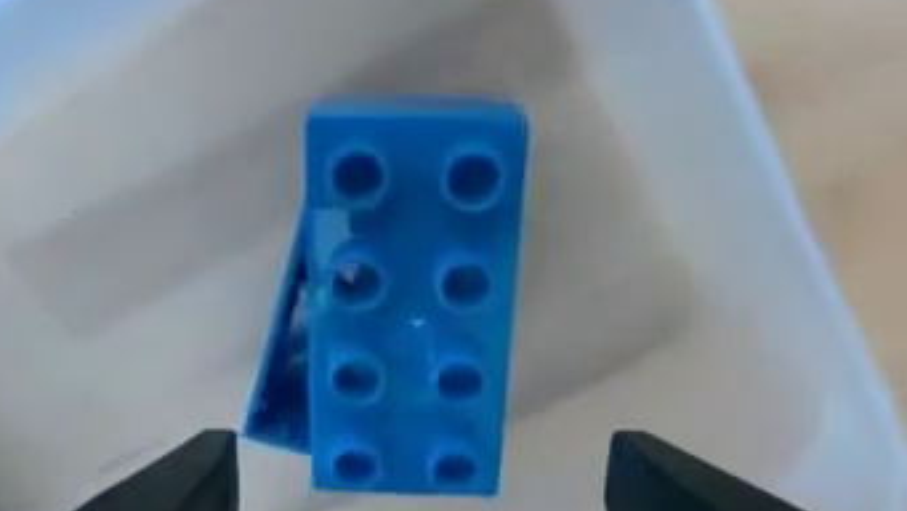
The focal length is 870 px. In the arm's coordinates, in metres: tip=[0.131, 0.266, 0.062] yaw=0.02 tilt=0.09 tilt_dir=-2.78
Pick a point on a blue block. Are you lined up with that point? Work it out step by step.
Blue block: at (416, 161)
Where the gripper would land: (439, 388)
Error right in the picture ≈ -0.004 m
Error up in the picture ≈ 0.034 m
Picture right, in the arm's axes = (cos(yaw), sin(yaw)) = (cos(0.02), sin(0.02)) = (1.000, 0.020)
Picture up, in the arm's axes = (-sin(yaw), cos(yaw)) = (-0.020, 1.000)
Move = error right · picture right + error up · picture up = -0.004 · (1.000, 0.020) + 0.034 · (-0.020, 1.000) = (-0.005, 0.034) m
Goal = tip + move = (0.131, 0.266) + (-0.005, 0.034) = (0.126, 0.300) m
Length of the move = √((-0.005)² + 0.034²) = 0.034 m
Lined up (within 0.02 m)? 0.034 ≥ 0.02, so no
